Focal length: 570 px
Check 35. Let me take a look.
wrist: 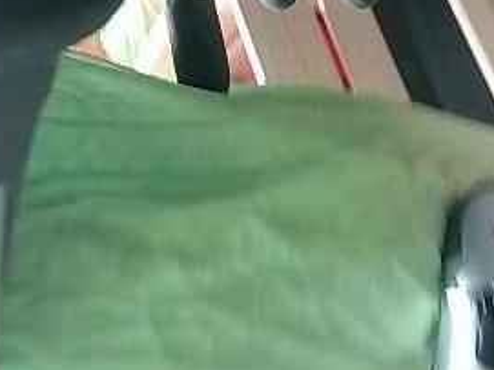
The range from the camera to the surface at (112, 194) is 0.107 m.
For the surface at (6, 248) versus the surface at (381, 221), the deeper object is the surface at (381, 221).
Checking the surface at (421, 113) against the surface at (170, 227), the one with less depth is the surface at (170, 227).
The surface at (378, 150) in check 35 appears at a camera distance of 0.154 m.
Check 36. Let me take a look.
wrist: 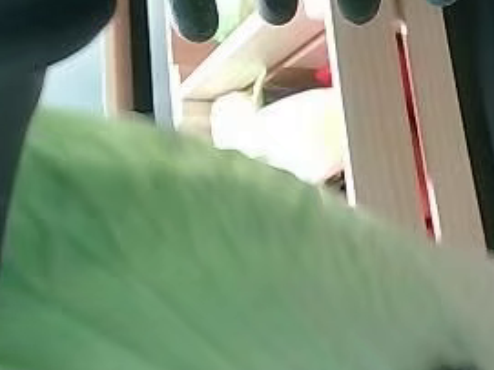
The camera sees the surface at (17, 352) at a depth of 0.105 m.
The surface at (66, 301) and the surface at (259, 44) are 0.531 m apart.
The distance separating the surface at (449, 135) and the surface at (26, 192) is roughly 0.424 m.
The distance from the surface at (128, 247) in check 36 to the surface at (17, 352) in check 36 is 0.024 m.
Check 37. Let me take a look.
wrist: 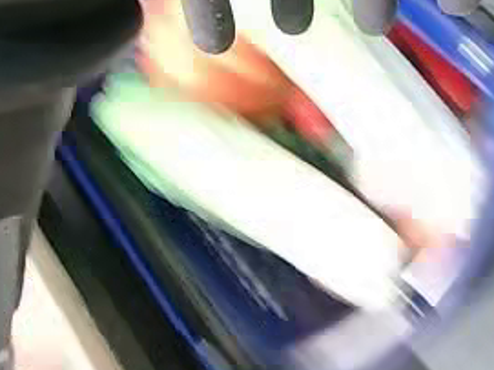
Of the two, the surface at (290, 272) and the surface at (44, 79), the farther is the surface at (290, 272).
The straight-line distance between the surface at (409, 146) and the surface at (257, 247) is 0.180 m.
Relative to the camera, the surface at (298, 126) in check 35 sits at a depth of 0.139 m.
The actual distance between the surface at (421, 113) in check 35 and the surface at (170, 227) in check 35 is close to 0.086 m.
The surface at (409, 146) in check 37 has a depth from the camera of 0.471 m.
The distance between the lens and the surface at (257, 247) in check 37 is 0.566 m.
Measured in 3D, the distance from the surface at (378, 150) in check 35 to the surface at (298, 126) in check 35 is 0.028 m.
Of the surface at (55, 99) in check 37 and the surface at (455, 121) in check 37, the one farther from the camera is the surface at (455, 121) in check 37.
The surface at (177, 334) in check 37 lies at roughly 0.493 m from the camera.
